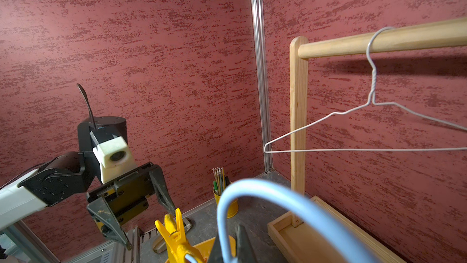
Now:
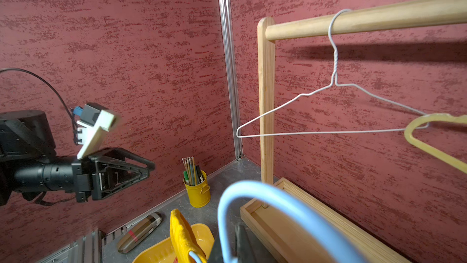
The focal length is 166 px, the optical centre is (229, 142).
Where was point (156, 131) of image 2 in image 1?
[190, 142]
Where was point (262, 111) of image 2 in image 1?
[293, 127]
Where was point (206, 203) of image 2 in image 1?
[234, 214]
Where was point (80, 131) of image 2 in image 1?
moved
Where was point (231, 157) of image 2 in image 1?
[260, 170]
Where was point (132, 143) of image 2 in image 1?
[170, 152]
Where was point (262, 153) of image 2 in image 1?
[292, 169]
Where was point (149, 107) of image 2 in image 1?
[185, 120]
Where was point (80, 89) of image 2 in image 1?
[132, 105]
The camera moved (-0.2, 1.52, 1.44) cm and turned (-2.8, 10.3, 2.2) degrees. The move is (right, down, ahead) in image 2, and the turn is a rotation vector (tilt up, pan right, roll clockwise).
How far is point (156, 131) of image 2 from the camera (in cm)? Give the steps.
Same point in image 1: (190, 142)
Lens distortion: small
With the camera's turn undone = (190, 142) rotated by (2.8, -10.3, -2.2) degrees = (157, 136)
Disparity in y = 136 - 131 = 5 px, too small to triangulate
Depth by eye ~ 68.1 cm
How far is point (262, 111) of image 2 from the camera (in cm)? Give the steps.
Same point in image 1: (293, 127)
Lens distortion: small
With the camera's turn undone = (293, 127) rotated by (2.8, -10.3, -2.2) degrees = (260, 118)
Disparity in y = 118 - 111 = 7 px, too small to triangulate
Depth by eye ~ 46.6 cm
